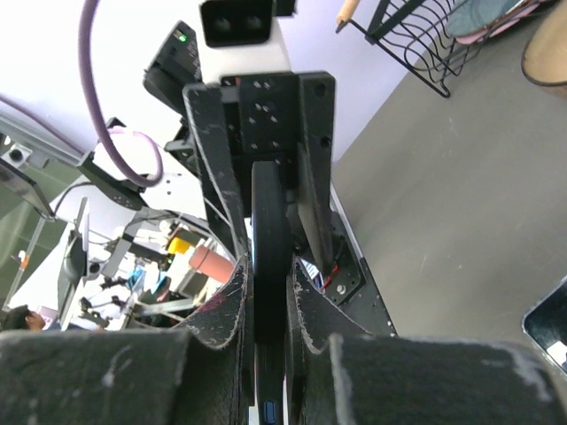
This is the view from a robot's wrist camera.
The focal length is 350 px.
Query: The beige bowl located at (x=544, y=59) sideways from the fingers: how far? A rough figure will do.
Result: right by 26 cm
